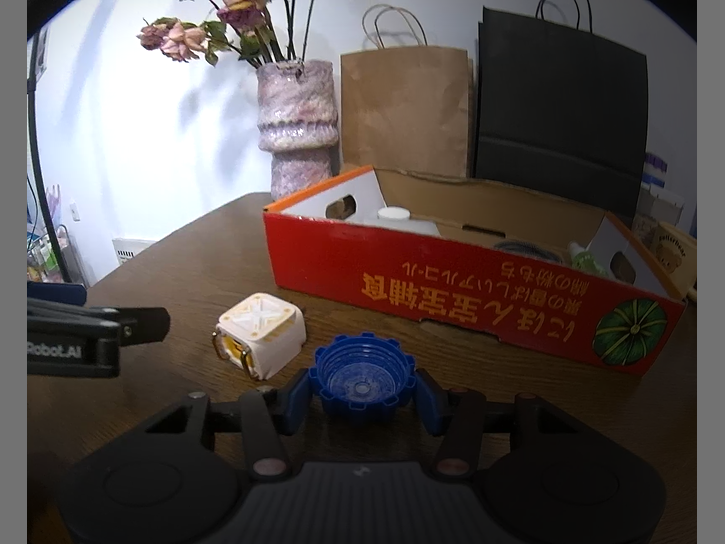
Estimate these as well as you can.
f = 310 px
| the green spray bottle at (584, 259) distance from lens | 264 millimeters |
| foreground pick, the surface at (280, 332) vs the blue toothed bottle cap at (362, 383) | the blue toothed bottle cap at (362, 383) |
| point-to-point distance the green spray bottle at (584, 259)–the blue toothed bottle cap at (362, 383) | 273 millimeters |
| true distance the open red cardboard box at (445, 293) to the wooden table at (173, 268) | 302 millimeters |
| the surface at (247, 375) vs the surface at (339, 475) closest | the surface at (339, 475) |
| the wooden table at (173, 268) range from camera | 316 millimeters |
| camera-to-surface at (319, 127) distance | 420 millimeters |
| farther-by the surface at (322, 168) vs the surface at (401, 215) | 92 millimeters |
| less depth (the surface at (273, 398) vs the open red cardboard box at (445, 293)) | the surface at (273, 398) |
